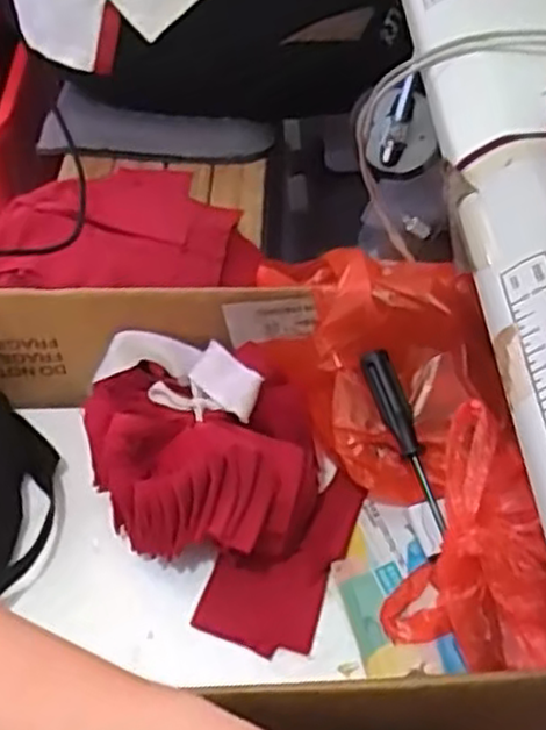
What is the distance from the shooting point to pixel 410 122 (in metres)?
0.758

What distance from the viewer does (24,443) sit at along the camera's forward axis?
0.683 metres

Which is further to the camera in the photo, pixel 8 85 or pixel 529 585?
pixel 8 85

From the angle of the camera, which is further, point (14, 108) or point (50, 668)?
point (14, 108)

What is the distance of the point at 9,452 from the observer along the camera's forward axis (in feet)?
2.168

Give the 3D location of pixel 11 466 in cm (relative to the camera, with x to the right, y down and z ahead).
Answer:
(-20.0, 7.7, 65.5)

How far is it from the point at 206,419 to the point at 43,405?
0.642 ft

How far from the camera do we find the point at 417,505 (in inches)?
24.46

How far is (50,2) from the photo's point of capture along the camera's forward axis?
34.25 inches

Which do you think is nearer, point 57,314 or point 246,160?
point 57,314

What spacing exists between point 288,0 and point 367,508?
0.542 meters

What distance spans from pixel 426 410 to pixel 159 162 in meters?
0.441

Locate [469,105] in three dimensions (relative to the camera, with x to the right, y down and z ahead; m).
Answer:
(0.120, -0.159, 0.501)

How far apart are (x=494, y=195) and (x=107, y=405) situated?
33.5 centimetres

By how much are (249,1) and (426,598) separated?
2.034 feet

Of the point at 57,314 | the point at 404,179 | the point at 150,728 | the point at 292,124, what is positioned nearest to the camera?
the point at 150,728

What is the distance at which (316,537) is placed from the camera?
634 millimetres

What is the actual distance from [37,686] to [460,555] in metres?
0.285

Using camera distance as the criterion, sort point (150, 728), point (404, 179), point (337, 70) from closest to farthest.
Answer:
point (150, 728)
point (404, 179)
point (337, 70)

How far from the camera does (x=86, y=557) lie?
2.115ft

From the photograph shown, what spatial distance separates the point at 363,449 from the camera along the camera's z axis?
62.6cm

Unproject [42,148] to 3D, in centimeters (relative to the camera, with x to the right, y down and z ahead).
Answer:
(-25.8, -24.3, 94.7)

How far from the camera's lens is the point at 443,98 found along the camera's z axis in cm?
50.5
